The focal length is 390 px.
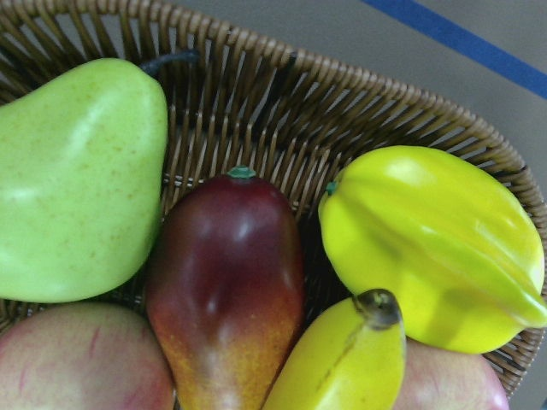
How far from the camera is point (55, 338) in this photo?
0.476 ft

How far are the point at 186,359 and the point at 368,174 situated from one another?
0.10m

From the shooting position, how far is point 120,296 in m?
0.19

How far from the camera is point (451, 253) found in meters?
0.14

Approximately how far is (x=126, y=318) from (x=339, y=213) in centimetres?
9.8

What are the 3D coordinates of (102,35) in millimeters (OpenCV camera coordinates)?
(-58, -57, 134)

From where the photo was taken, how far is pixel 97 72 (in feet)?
0.41

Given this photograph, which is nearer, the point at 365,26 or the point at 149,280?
the point at 149,280

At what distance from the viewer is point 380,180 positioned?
148 mm

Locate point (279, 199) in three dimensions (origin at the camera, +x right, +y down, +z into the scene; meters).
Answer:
(0.002, -0.002, 0.153)

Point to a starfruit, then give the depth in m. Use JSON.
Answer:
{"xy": [427, 248], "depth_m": 0.139}

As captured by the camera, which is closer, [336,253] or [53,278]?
[53,278]

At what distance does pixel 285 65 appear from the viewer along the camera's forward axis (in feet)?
0.45

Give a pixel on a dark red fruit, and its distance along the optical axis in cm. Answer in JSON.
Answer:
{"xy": [226, 273], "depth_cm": 14.0}

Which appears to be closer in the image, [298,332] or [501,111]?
[298,332]

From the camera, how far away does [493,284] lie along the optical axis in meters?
0.14

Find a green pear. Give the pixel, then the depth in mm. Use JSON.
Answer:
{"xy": [77, 179], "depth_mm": 120}

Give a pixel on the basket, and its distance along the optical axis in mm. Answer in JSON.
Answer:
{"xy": [256, 111], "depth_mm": 170}

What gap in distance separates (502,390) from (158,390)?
141mm

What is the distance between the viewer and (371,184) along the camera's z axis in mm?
148

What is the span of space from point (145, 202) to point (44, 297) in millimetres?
44
